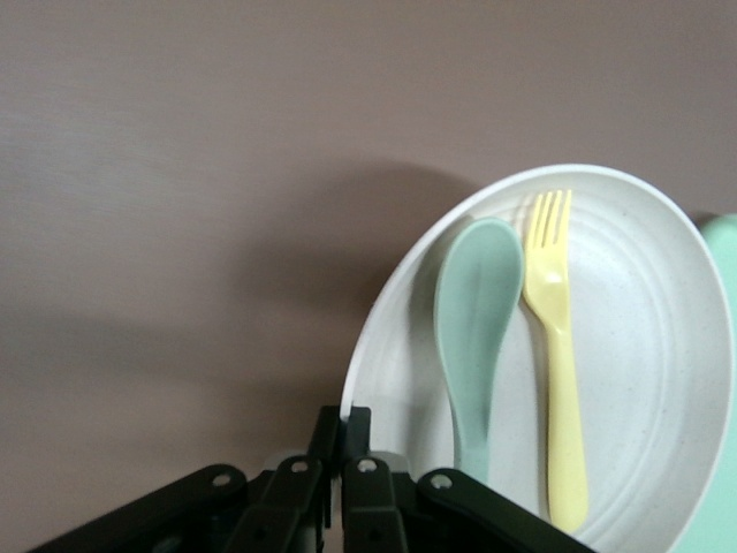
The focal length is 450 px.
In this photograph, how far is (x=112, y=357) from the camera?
0.702ft

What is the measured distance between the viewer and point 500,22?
24.4cm

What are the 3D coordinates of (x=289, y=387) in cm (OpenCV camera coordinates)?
(-4.4, 5.7, 23.8)

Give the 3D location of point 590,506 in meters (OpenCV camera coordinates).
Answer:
(0.098, 0.101, 0.200)

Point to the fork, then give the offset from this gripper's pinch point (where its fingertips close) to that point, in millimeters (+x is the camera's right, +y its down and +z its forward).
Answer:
(555, 346), offset (89, -34, 28)

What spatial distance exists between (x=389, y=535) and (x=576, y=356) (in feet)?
0.469

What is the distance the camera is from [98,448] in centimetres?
21.7

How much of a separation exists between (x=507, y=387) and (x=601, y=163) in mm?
164

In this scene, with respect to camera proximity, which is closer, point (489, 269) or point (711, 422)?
point (489, 269)

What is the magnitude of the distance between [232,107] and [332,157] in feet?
0.176

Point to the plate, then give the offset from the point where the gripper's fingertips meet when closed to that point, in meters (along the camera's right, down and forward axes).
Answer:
(656, 346), offset (0.140, -0.033, 0.037)

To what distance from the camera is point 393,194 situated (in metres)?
0.240

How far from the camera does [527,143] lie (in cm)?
25.7

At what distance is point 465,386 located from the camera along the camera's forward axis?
0.171 meters

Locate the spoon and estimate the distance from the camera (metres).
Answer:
(472, 323), 0.171 metres

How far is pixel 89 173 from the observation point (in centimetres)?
20.4

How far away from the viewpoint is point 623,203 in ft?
0.579

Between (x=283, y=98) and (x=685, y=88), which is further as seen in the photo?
(x=685, y=88)

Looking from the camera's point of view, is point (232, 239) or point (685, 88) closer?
point (232, 239)

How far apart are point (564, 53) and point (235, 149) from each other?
19.4 centimetres
